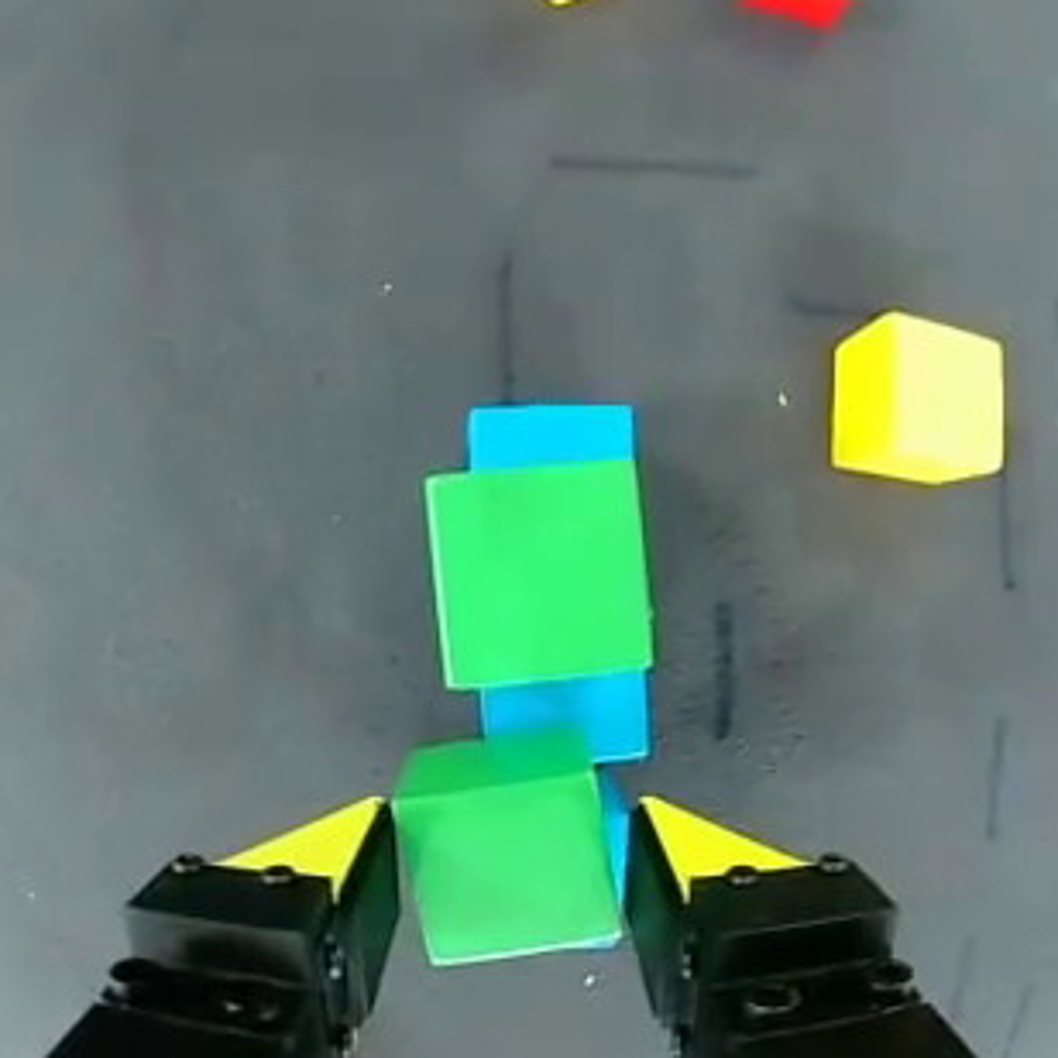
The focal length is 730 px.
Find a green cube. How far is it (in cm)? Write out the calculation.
Pixel: (534, 544)
Endpoints: (530, 469), (550, 678)
Size in pixels = sqrt((550 - 530)^2 + (678 - 469)^2) = 210 px
Real size: about 2.9 cm
Depth = focal length * real size / size in pixels = 730 * 2.9 / 210 = 10.1 cm
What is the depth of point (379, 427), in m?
0.157
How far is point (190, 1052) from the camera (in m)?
0.052
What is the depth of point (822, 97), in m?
0.163
